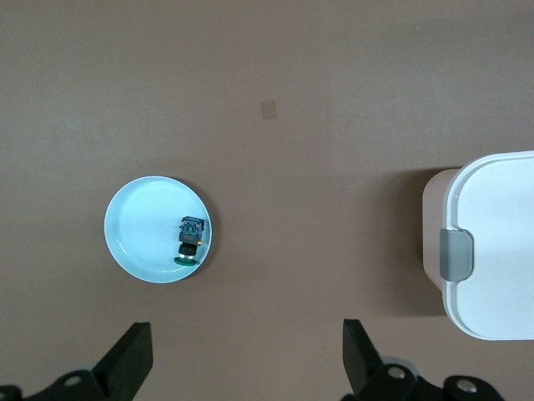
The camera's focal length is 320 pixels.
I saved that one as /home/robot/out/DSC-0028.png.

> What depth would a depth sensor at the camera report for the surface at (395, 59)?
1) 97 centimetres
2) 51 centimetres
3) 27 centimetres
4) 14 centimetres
2
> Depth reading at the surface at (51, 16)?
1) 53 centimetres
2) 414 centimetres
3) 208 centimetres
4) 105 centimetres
1
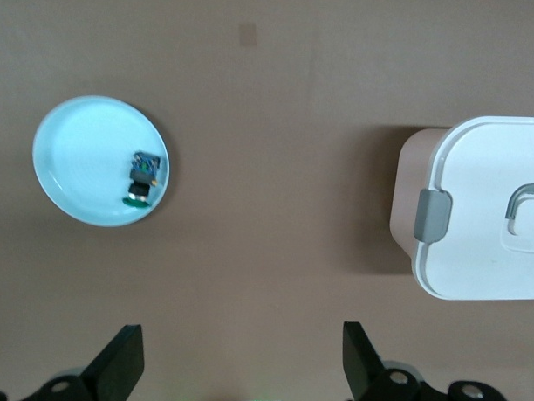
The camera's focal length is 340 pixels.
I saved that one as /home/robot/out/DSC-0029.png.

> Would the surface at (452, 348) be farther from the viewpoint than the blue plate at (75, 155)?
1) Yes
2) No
1
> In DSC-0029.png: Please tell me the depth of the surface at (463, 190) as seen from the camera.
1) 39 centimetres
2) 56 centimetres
1
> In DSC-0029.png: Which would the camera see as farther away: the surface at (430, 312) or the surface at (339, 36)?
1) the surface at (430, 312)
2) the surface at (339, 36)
1
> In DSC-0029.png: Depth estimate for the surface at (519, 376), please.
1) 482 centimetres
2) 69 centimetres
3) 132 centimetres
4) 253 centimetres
2
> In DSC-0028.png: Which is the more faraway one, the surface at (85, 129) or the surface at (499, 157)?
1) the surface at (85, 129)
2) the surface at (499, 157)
1
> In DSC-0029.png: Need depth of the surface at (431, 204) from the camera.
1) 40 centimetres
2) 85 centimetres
1
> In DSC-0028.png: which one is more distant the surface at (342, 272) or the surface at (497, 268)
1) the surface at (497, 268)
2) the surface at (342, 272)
2
